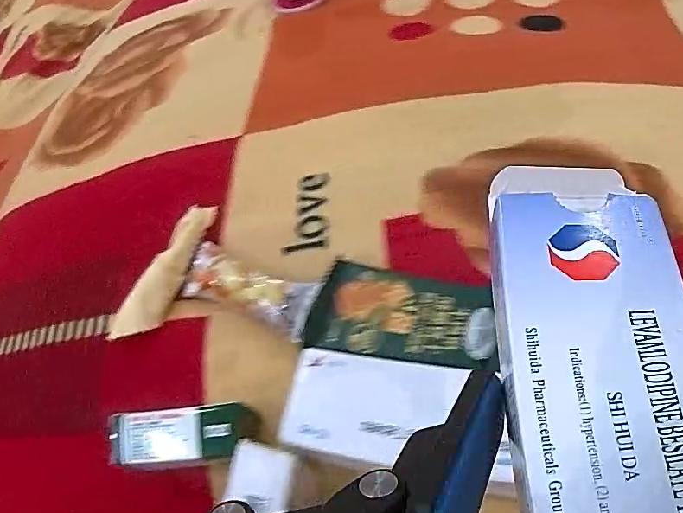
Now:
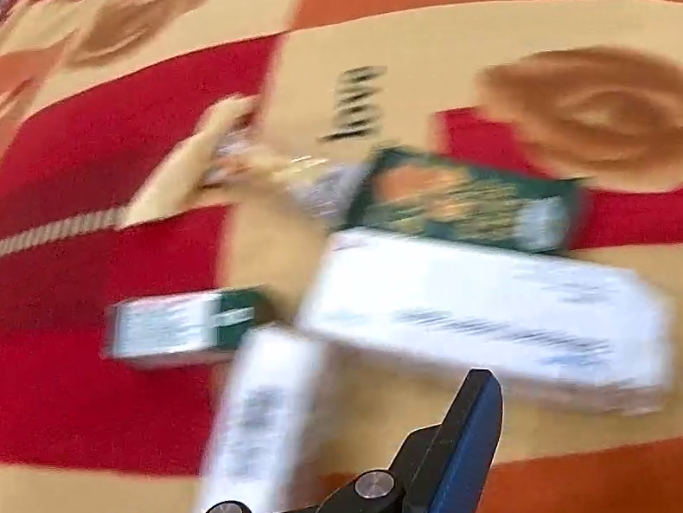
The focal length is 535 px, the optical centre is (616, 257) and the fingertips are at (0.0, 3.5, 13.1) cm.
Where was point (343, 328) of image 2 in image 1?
[315, 440]
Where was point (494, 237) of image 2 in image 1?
[442, 347]
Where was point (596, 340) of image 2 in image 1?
[539, 432]
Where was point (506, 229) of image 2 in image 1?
[453, 339]
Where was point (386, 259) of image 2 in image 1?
[347, 372]
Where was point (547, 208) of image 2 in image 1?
[489, 315]
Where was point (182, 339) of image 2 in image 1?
[175, 449]
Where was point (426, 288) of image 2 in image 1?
[384, 399]
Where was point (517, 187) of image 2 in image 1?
[461, 297]
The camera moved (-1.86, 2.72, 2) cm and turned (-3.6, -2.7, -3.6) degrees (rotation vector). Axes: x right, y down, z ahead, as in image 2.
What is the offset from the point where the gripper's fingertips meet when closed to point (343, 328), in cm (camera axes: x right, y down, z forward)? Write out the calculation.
In image 1: (315, 440)
Lens distortion: too large to triangulate
Estimated depth ≈ 16.0 cm
Right of the camera ≈ -9.1 cm
Down from the camera ≈ 2.3 cm
Offset = (right, down, depth) - fingertips = (-9.1, 2.3, 16.0) - (0.0, 3.5, 13.1) = (-9.1, -1.2, 2.9) cm
Would the fingertips close on that exact spot? no
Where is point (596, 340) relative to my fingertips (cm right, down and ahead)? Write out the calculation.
In image 1: (539, 432)
Lens distortion: too large to triangulate
Estimated depth ≈ 17.2 cm
Right of the camera = (x - centre x) × depth / focal length = (596 - 616) × 17.2 / 535 = -0.6 cm
Down from the camera = (y - centre y) × depth / focal length = (340 - 257) × 17.2 / 535 = 2.7 cm
Offset = (right, down, depth) - fingertips = (-0.6, 2.7, 17.2) - (0.0, 3.5, 13.1) = (-0.6, -0.8, 4.1) cm
Would the fingertips close on that exact spot? no
